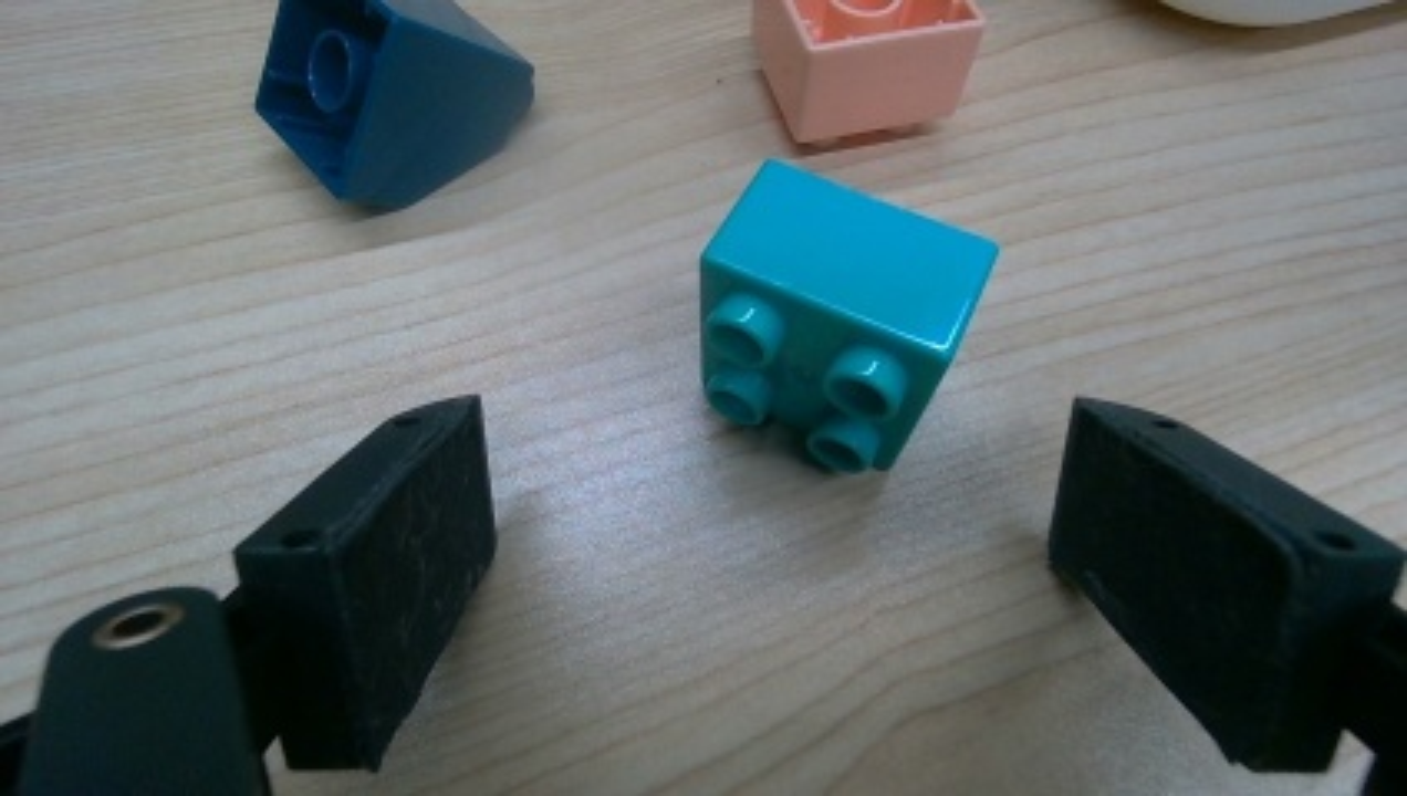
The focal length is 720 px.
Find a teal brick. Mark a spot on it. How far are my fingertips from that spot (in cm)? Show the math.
Where the fingertips would meet: at (765, 446), depth ≈ 11.4 cm
Teal brick: at (844, 333), depth ≈ 8.5 cm
Ahead = object depth - fingertip depth = 8.5 - 11.4 = -2.9 cm
Right of the fingertips ≈ 0.7 cm
Down from the fingertips ≈ -1.5 cm
Straight-line distance = √(ahead² + right² + down²) = √((-2.9)² + 0.7² + (-1.5)²) = 3.3 cm
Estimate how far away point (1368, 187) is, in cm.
13.5
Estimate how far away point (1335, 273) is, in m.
0.126
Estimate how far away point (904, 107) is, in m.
0.132
